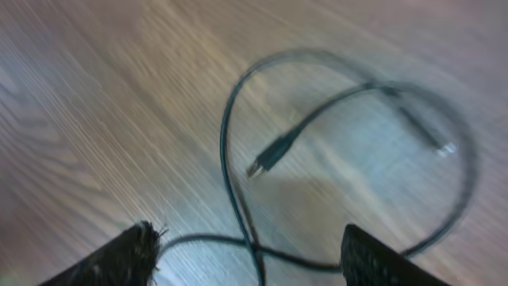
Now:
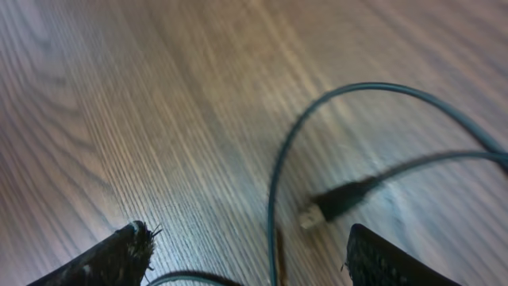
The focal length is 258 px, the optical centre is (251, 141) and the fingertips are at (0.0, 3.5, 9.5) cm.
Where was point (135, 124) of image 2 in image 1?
[109, 139]
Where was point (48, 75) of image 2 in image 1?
[29, 121]
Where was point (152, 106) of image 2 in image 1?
[118, 121]
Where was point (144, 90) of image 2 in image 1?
[108, 111]
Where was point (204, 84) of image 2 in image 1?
[154, 94]
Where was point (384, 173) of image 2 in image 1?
[299, 125]
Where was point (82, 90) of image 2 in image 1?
[60, 125]
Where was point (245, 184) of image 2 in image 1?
[204, 160]
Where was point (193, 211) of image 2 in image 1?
[173, 193]
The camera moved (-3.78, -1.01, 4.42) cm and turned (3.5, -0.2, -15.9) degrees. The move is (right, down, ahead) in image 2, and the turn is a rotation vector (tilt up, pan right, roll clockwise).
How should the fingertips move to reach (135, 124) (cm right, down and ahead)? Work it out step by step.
Same point in image 1: (109, 139)
Lens distortion: small
Without the rotation = (109, 139) rotated by (-3.5, 0.2, 15.9) degrees = (114, 116)
Disparity in x = 114 - 135 = -21 px
Pixels from centre = 114 - 251 = -137 px
Depth = (focal length * move right - pixels from centre * move ahead) / disparity = (258 * (-3.78) - (-137) * 4.42) / (-21) = (-975.24 - (-605.54)) / (-21) = -369.7 / (-21) = 17.6 cm
Right of the camera = (x - centre x) * depth / focal length = (135 - 251) * 17.6 / 258 = -7.9 cm
Down from the camera = (y - centre y) * depth / focal length = (124 - 141) * 17.6 / 258 = -1.2 cm
Offset = (right, down, depth) - fingertips = (-7.9, -1.2, 17.6) - (0.0, 3.5, 9.5) = (-7.9, -4.7, 8.1) cm
Would closing now pinch that exact spot? no
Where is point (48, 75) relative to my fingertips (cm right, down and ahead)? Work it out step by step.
Same point in image 1: (29, 121)
Lens distortion: small
Without the rotation = (29, 121) rotated by (-3.5, 0.2, 15.9) degrees = (44, 78)
Disparity in x = 44 - 48 = -4 px, too small to triangulate
Depth by eye ~ 20.6 cm
Right of the camera ~ -16.5 cm
Down from the camera ~ -5.3 cm
Offset = (right, down, depth) - fingertips = (-16.5, -5.3, 20.6) - (0.0, 3.5, 9.5) = (-16.5, -8.8, 11.1) cm
Would closing now pinch that exact spot? no
